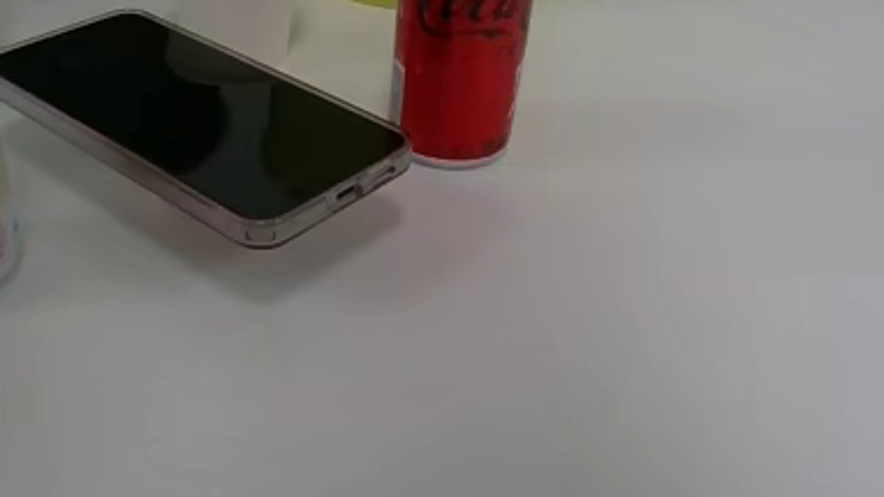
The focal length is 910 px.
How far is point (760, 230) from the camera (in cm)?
35.3
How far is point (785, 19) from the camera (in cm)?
53.7
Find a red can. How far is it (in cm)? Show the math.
Location: (470, 19)
Opposite edges: (396, 11), (529, 26)
Span in pixels = sqrt((529 - 396)^2 + (26 - 11)^2) = 134 px
Actual span: about 5.1 cm
Depth = focal length * actual span / span in pixels = 910 * 5.1 / 134 = 34.6 cm
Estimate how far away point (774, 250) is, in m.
0.34
